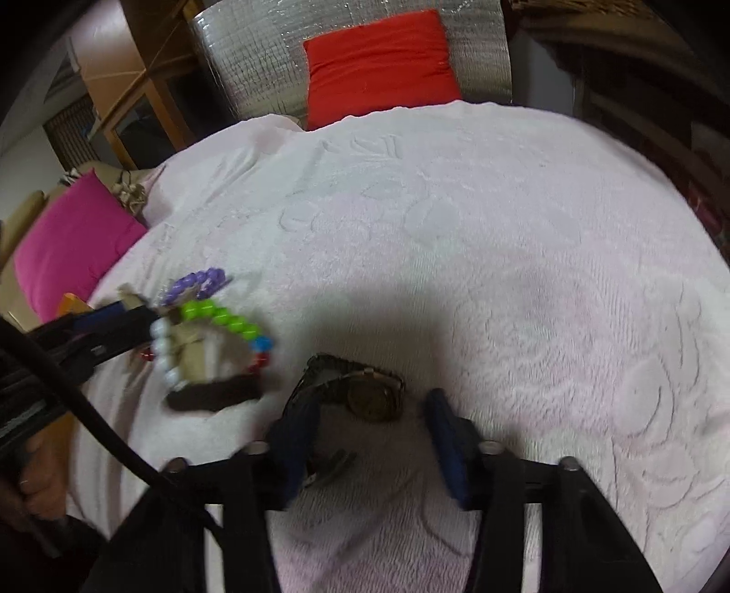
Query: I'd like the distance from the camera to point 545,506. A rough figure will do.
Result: 6cm
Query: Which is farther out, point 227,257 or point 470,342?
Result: point 227,257
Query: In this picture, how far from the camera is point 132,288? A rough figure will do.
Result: 29cm
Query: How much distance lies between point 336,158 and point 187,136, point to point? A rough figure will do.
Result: 82cm
